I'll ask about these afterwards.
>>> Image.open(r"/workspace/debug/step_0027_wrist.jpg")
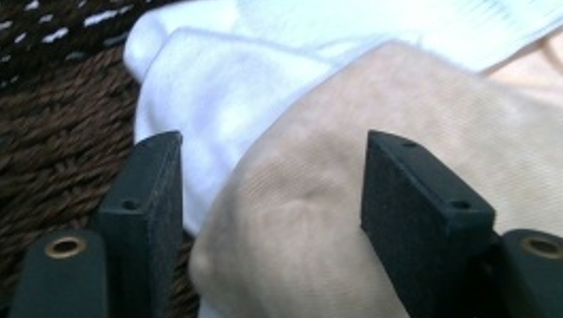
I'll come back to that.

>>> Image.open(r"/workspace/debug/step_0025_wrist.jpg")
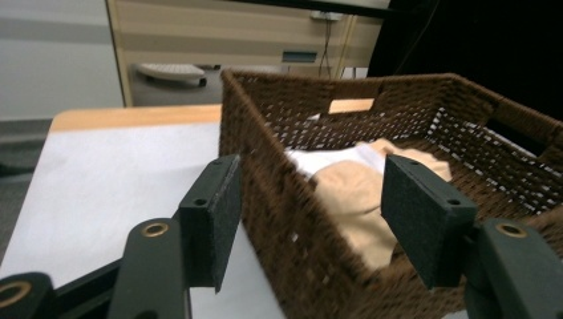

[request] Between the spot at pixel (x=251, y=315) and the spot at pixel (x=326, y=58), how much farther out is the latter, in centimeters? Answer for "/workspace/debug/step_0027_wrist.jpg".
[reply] By about 3.3 cm.
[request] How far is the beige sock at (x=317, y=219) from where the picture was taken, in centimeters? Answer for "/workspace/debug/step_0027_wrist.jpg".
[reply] That's 11.4 cm.
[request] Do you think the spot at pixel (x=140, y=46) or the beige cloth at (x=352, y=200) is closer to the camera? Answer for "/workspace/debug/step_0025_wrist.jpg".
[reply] the beige cloth at (x=352, y=200)
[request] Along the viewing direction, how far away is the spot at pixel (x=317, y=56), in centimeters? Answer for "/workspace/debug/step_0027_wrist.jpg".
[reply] Roughly 14.8 cm from the viewpoint.
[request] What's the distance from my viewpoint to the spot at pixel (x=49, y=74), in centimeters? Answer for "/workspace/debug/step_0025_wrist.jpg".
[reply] 122.7 cm.
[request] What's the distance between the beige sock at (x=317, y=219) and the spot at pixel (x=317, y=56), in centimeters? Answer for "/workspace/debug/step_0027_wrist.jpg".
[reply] It comes to 5.8 cm.
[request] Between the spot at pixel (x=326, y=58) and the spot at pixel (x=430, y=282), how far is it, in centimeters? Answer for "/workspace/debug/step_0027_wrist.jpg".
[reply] Roughly 9.2 cm in a straight line.
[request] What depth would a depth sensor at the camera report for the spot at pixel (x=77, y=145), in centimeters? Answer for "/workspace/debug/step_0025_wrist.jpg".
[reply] Approximately 35.7 cm.
